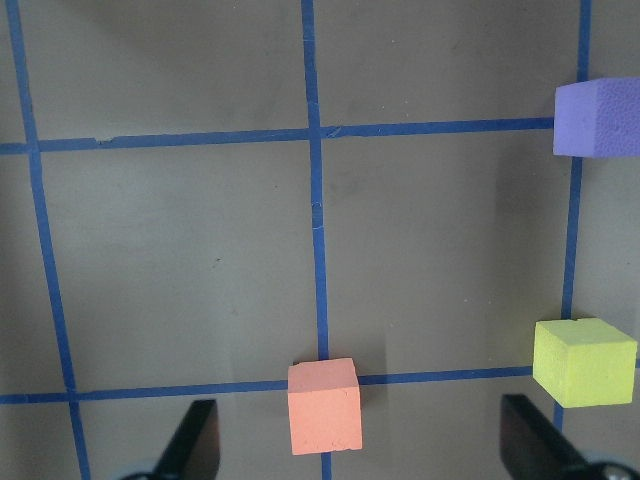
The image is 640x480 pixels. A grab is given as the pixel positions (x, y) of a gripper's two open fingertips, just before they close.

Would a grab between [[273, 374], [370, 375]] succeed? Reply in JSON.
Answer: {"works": true}

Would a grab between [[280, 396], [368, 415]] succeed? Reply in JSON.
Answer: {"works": true}

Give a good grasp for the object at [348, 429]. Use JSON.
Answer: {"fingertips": [[279, 406], [368, 398]]}

